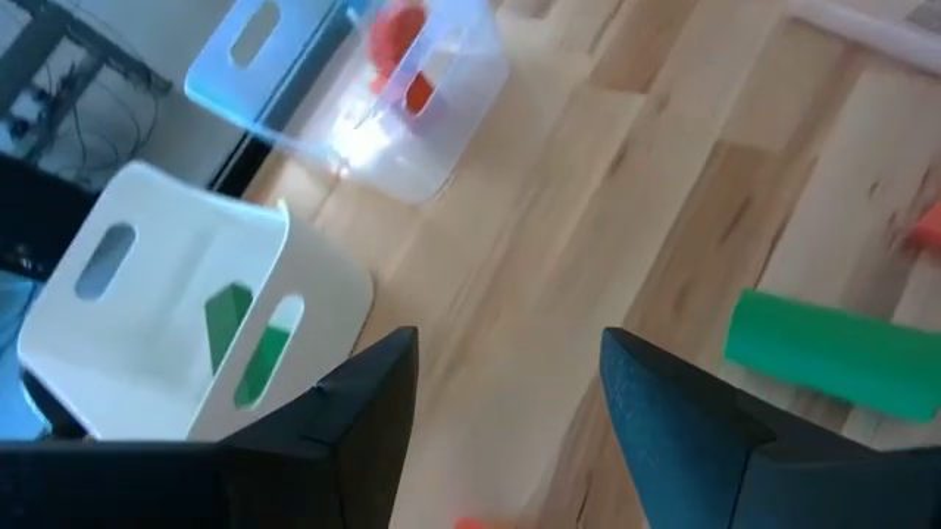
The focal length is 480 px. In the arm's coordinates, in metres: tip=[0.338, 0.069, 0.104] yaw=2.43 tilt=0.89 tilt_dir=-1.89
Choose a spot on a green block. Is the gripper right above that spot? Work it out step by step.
Green block: at (832, 346)
Where the gripper would land: (616, 419)
Error right in the image ~ 0.080 m
Error up in the image ~ 0.015 m
Image right, in the arm's axes = (cos(yaw), sin(yaw)) = (cos(2.43), sin(2.43)) = (-0.757, 0.653)
Image up, in the arm's axes = (-sin(yaw), cos(yaw)) = (-0.653, -0.757)
Move = error right * image right + error up * image up = 0.080 * (-0.757, 0.653) + 0.015 * (-0.653, -0.757) = (-0.070, 0.041) m
New position = tip + move = (0.338, 0.069) + (-0.070, 0.041) = (0.268, 0.110) m
Length of the move = sqrt((-0.070)**2 + 0.041**2) = 0.081 m
Lined up (within 0.02 m)? 0.081 >= 0.02, so no
